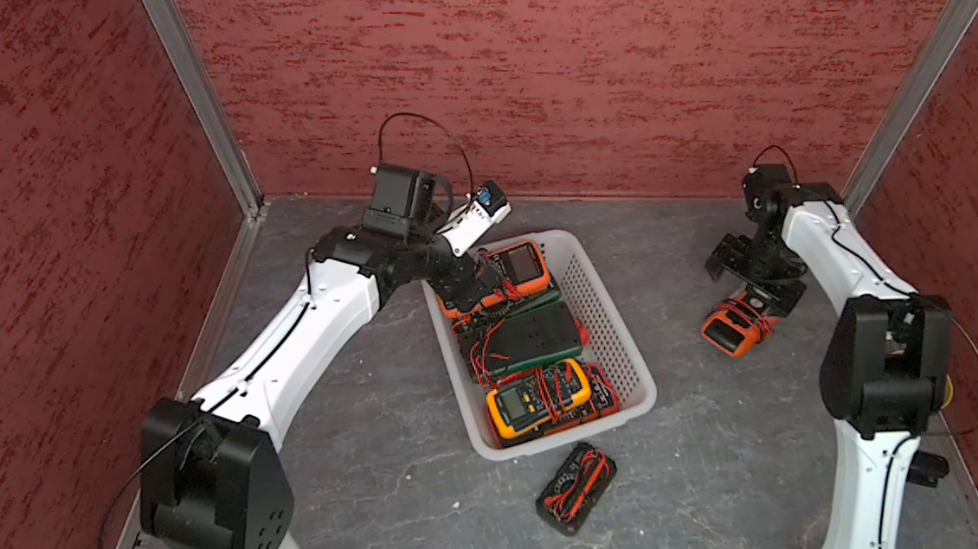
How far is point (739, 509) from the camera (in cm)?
86.3
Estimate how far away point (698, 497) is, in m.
0.876
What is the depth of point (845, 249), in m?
0.645
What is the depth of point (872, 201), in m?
1.210
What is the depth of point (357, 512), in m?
0.859
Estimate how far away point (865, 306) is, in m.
0.584
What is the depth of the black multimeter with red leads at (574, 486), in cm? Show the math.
Physical size: about 11.9 cm
Endpoints: (549, 522), (599, 450)
Size in pixels = sqrt((599 - 549)^2 + (522 - 450)^2) = 88 px
Focal length: about 630 px
Distance = focal length * physical size / size in pixels = 630 * 11.9 / 88 = 85.2 cm
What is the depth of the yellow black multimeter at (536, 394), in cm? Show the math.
Physical size: about 14.6 cm
Endpoints: (490, 418), (583, 371)
Size in pixels = sqrt((583 - 490)^2 + (418 - 371)^2) = 104 px
Distance = focal length * physical size / size in pixels = 630 * 14.6 / 104 = 88.4 cm
